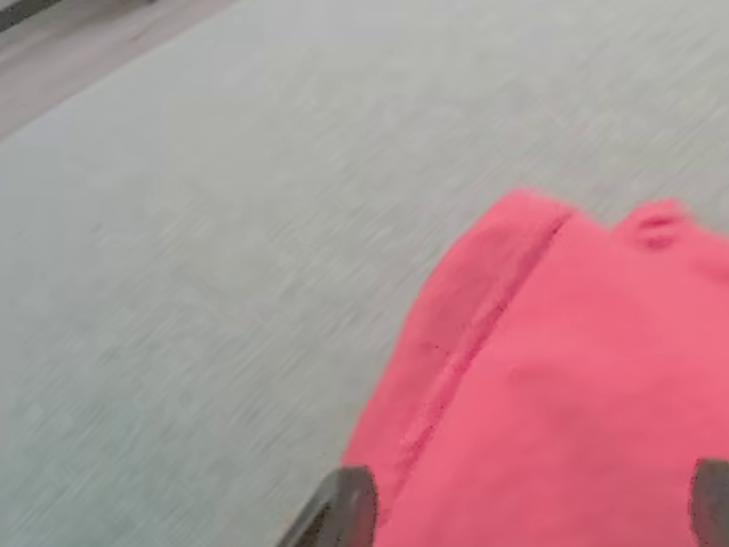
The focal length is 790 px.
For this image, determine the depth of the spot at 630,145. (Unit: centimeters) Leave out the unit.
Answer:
26.5
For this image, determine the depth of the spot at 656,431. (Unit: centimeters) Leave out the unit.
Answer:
13.0
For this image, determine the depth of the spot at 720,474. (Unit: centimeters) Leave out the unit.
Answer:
9.3
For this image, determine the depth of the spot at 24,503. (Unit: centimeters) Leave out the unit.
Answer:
25.9
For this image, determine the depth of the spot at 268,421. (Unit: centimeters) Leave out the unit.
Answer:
23.4
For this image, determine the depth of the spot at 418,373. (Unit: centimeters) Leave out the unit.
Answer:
16.5
